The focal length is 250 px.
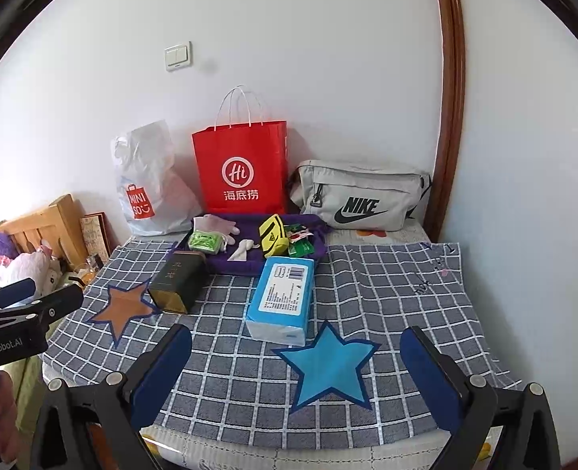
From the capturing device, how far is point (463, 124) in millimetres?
537

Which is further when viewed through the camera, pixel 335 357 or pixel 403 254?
pixel 403 254

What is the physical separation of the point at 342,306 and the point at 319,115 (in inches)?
20.47

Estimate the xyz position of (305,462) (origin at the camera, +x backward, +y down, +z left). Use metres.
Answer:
(-0.205, 0.279, -0.018)

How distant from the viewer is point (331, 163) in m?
0.613

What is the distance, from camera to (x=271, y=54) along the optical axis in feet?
1.810

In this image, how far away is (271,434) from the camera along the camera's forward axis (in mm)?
238

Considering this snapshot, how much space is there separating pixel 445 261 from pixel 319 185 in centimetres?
38.5

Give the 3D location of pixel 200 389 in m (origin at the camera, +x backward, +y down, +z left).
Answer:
(-0.297, 0.228, 0.136)

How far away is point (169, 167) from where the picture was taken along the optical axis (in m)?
0.593

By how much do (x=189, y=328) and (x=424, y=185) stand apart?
0.740 metres

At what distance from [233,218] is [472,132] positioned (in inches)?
28.59

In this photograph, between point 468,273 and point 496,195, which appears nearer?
point 496,195

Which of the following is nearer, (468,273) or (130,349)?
(130,349)

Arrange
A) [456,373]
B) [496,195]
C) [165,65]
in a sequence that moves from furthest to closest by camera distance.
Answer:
1. [165,65]
2. [496,195]
3. [456,373]

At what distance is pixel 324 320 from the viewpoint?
40.7cm

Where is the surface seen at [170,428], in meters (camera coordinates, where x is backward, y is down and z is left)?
(-0.233, 0.264, 0.170)

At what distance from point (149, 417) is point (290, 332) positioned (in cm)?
30.1

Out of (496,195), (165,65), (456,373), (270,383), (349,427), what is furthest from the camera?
(165,65)

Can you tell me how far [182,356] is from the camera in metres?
0.093

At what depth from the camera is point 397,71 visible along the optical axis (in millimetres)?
548

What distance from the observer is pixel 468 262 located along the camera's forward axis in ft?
1.842

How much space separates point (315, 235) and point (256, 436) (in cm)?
43.8
